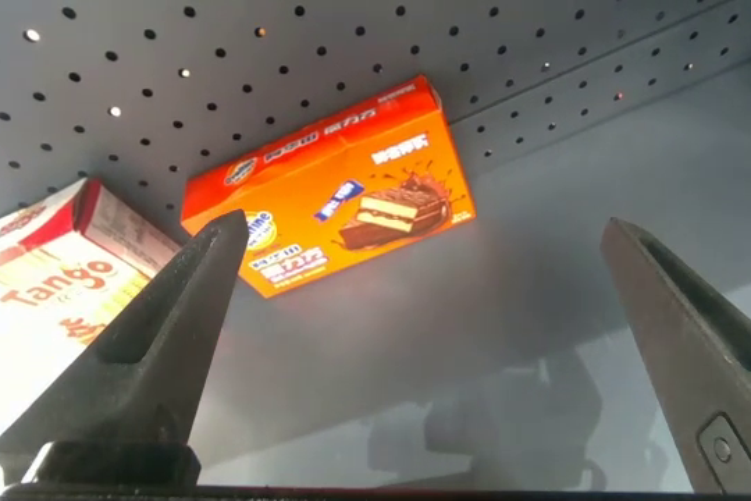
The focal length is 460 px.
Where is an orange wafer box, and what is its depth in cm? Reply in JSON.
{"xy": [71, 255], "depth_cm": 27.0}
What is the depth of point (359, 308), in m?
0.326
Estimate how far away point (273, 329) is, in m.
0.341
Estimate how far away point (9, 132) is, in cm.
25.7
